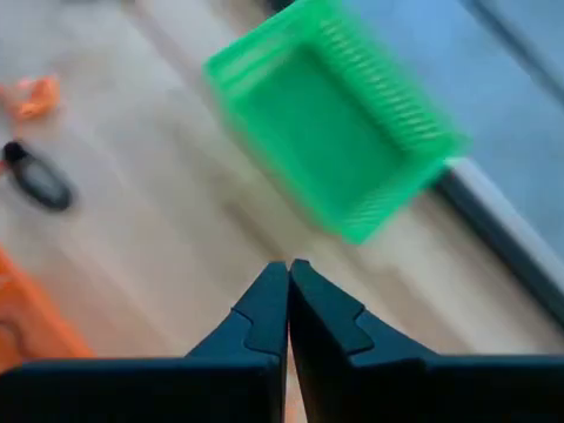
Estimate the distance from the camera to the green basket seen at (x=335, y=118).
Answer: 31.0 cm
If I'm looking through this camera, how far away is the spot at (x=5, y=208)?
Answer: 24.4 cm
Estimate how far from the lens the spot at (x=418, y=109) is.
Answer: 28.0 cm
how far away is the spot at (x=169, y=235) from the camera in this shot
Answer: 26.6 cm
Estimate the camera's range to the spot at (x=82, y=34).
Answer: 28.0 cm
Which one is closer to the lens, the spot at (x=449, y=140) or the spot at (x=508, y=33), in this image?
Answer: The spot at (x=449, y=140)
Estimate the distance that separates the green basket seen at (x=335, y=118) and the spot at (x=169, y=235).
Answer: 15.9 cm
